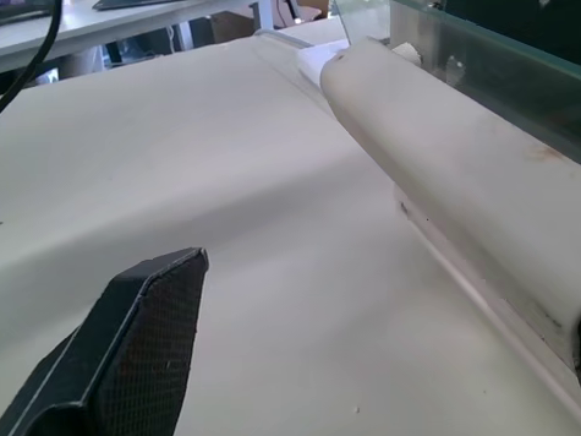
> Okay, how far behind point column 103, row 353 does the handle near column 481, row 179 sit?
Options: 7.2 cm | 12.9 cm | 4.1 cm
4.1 cm
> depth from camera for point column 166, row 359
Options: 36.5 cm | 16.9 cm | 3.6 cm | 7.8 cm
7.8 cm
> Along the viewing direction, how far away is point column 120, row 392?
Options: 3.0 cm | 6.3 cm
6.3 cm
